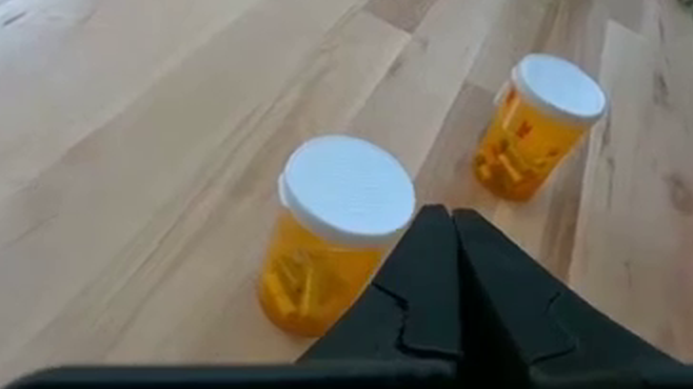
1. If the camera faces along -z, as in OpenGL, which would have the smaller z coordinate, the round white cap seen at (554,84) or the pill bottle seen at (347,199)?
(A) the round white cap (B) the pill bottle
(A) the round white cap
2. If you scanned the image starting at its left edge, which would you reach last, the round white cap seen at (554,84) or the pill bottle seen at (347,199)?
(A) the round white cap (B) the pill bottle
(A) the round white cap
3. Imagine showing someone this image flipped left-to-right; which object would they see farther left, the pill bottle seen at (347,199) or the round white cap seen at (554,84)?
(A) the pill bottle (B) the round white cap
(B) the round white cap
